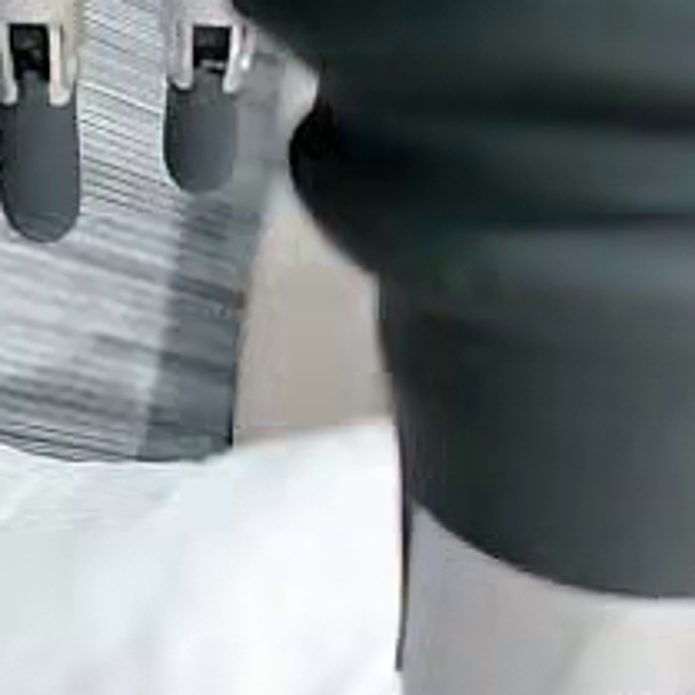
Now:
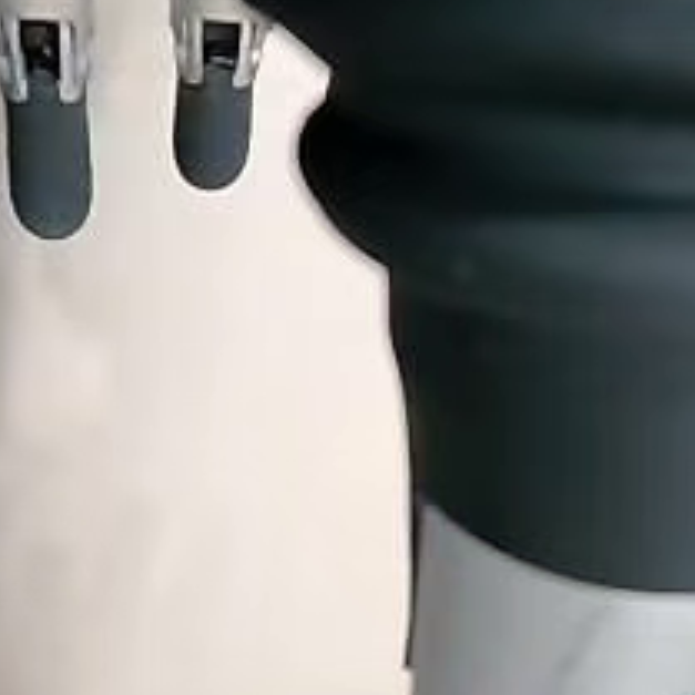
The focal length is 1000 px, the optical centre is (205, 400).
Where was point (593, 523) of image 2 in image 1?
on the gripper
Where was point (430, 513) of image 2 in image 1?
on the gripper
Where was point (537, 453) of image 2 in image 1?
on the gripper
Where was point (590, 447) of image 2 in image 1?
on the gripper
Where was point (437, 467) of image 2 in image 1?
on the gripper
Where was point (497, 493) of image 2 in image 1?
on the gripper
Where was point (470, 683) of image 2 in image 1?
on the gripper
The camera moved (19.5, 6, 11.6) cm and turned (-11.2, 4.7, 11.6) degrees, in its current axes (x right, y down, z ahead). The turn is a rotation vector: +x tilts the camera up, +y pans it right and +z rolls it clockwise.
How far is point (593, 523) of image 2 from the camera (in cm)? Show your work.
Same point in image 1: it moves with the camera, so can't triangulate
Estimated depth ≈ 6.3 cm
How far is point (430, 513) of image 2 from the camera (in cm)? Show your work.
Same point in image 1: it moves with the camera, so can't triangulate
Estimated depth ≈ 7.2 cm
